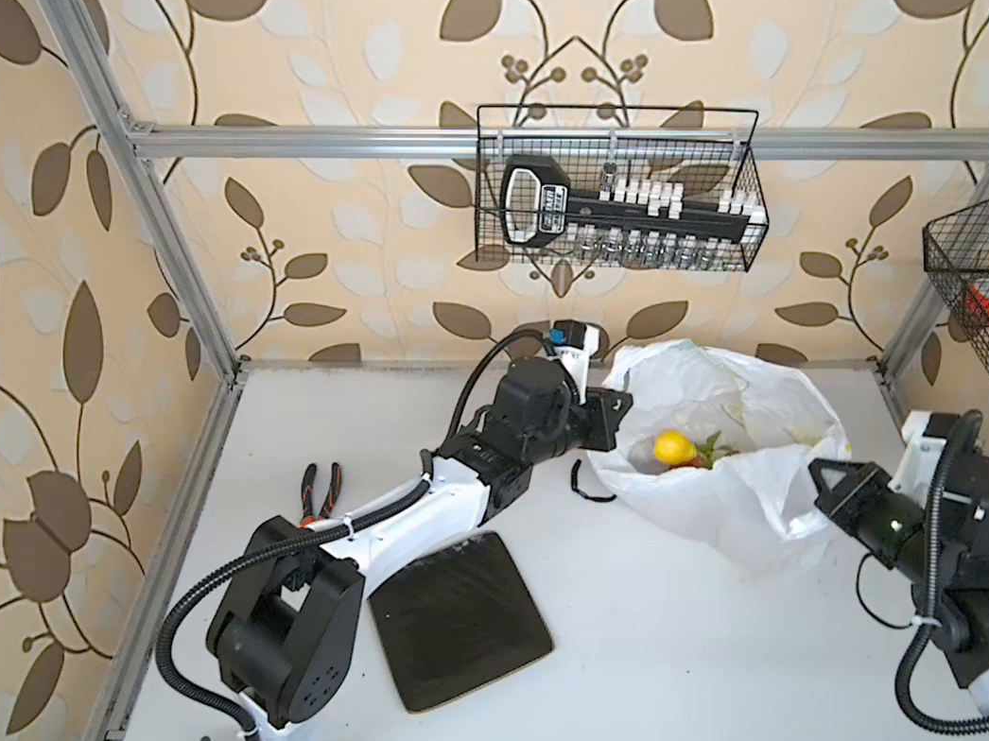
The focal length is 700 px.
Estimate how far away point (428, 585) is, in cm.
95.1
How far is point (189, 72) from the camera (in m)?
0.889
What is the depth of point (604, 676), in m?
0.884
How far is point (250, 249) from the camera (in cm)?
109.1
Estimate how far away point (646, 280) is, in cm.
113.6
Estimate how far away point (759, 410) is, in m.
0.914
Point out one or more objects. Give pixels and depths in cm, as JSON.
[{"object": "rear black wire basket", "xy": [693, 204], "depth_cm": 83.7}, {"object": "black tool in basket", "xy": [539, 209], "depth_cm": 86.7}]
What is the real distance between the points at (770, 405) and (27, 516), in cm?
89.5
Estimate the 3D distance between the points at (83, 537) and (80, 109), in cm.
54.6
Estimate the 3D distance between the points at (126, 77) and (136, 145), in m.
0.083
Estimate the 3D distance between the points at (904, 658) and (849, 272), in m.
0.775
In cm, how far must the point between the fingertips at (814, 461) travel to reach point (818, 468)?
1.7
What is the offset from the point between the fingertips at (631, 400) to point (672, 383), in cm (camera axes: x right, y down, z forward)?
6.4, -2.5, 5.7
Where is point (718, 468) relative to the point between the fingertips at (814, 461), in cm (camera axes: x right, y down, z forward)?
-7.6, 1.2, 9.7
